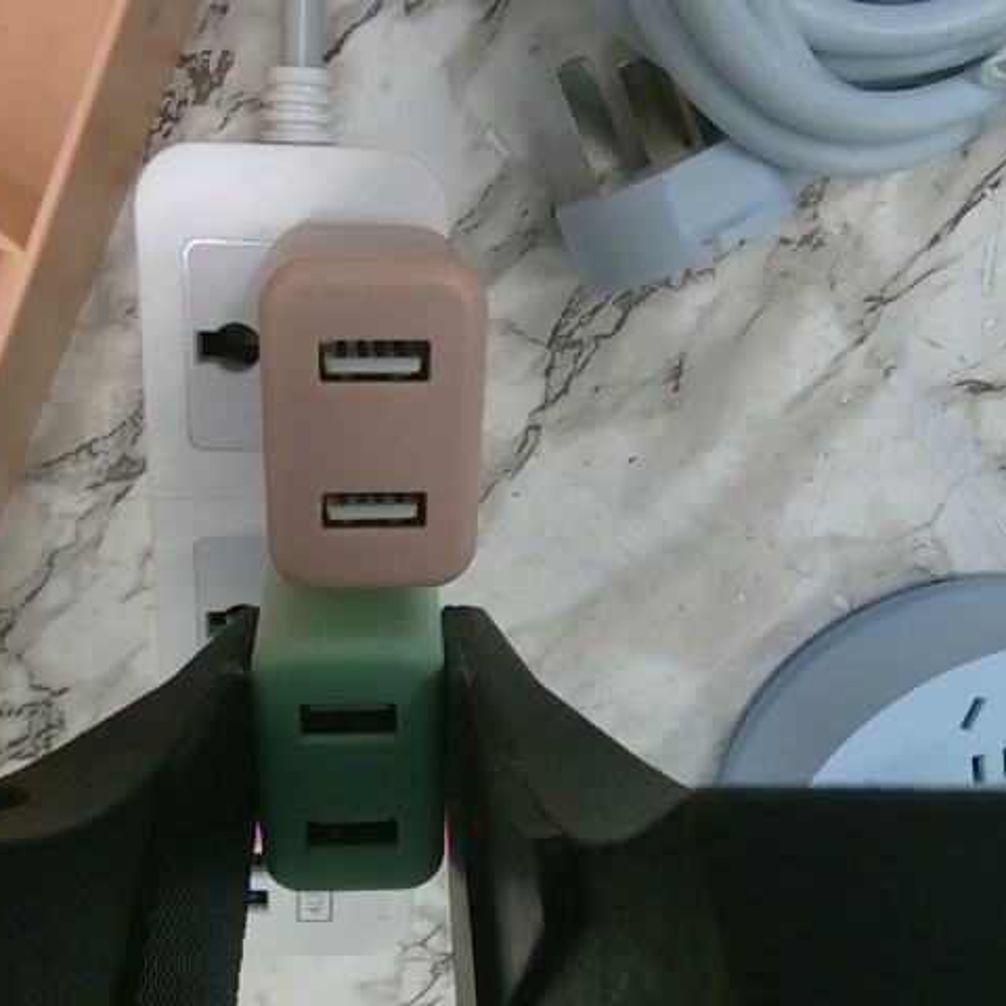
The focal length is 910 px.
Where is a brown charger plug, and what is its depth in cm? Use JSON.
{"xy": [372, 302], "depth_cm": 9.9}
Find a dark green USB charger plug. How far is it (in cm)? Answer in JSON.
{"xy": [346, 650], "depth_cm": 11.7}
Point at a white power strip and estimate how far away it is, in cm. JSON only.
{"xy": [225, 193], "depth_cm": 13.6}
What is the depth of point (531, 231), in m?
0.170
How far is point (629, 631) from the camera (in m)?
0.202
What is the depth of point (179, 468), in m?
0.151
